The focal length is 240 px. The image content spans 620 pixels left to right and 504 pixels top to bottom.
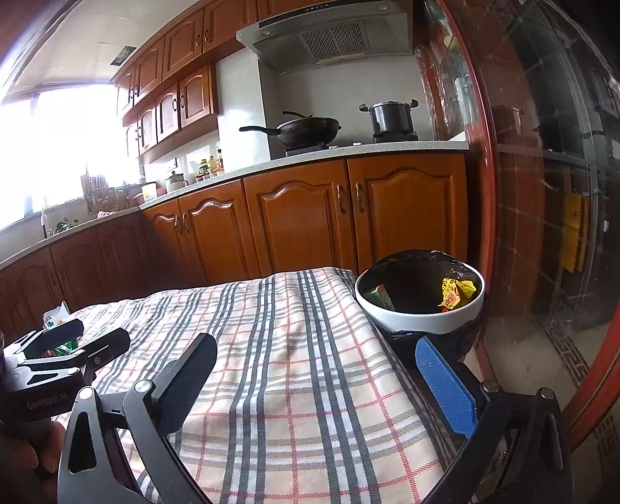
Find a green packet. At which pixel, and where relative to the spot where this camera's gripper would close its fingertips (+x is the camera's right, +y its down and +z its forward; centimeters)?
[382, 296], offset (10.4, 1.2, 23.4)

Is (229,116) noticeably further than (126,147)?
No

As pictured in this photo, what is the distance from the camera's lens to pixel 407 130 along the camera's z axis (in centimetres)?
89.4

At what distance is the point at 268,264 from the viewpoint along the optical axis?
1084mm

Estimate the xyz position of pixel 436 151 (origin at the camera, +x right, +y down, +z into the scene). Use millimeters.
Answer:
(431, -407, 700)

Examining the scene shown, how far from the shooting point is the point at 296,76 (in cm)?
118.2

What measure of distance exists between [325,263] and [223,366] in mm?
771

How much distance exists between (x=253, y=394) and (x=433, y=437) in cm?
16.7

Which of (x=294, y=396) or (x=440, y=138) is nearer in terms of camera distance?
(x=294, y=396)

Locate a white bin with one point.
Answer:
(420, 323)

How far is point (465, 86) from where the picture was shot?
622 millimetres

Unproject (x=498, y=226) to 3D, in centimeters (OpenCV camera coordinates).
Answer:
(58.4, -12.4, 59.1)

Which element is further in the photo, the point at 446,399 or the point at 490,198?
the point at 490,198

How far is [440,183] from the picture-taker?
0.742 meters

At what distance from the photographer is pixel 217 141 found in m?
1.486

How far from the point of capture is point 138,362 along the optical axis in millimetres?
259

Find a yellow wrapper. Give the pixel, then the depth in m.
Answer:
(455, 292), 0.318 m

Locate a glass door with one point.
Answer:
[561,193]

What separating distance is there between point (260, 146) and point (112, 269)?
1.157 meters

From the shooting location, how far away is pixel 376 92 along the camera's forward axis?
3.617ft

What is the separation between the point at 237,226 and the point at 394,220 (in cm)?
68.9
